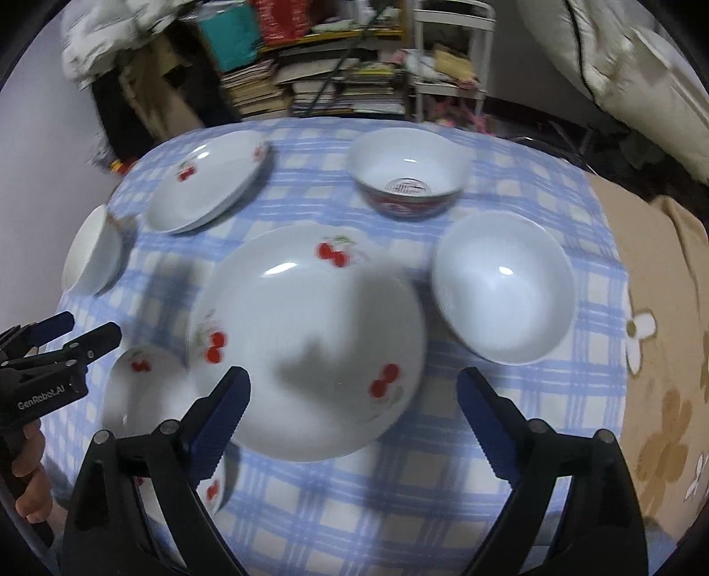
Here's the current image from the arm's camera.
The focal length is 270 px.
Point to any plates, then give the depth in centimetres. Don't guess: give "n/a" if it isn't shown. 306,341, 21.8 centimeters
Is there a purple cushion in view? No.
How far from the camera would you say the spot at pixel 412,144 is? 24.9 centimeters.
